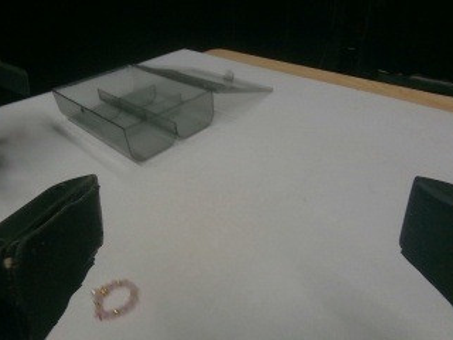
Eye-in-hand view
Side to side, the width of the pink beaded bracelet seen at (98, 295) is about 2.7 cm.
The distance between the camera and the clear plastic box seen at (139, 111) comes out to 39.0 cm.
